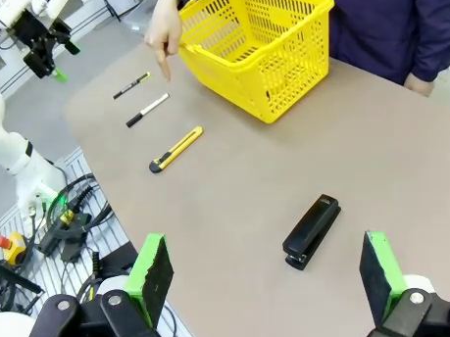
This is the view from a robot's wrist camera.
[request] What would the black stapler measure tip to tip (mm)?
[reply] 120 mm.
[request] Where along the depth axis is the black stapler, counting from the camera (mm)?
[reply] 492 mm.
